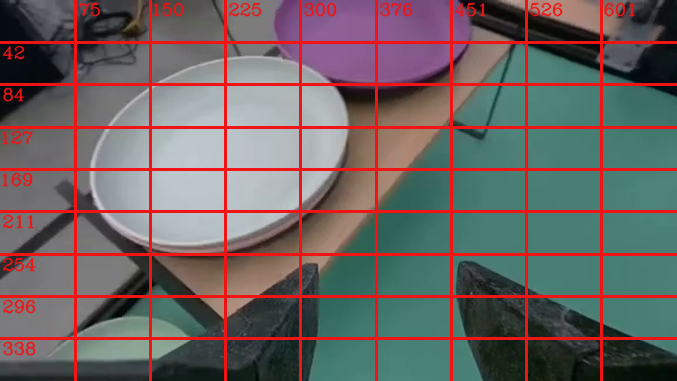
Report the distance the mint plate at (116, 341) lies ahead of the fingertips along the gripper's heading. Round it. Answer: 22 cm
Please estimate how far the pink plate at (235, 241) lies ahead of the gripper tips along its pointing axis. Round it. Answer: 13 cm
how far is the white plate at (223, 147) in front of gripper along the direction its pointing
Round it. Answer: 22 cm
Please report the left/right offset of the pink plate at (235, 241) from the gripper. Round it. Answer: 9 cm to the left
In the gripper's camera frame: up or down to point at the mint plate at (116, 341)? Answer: down
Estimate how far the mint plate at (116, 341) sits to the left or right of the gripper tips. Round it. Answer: 26 cm to the left
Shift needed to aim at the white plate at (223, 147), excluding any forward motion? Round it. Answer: 13 cm to the left, 0 cm up
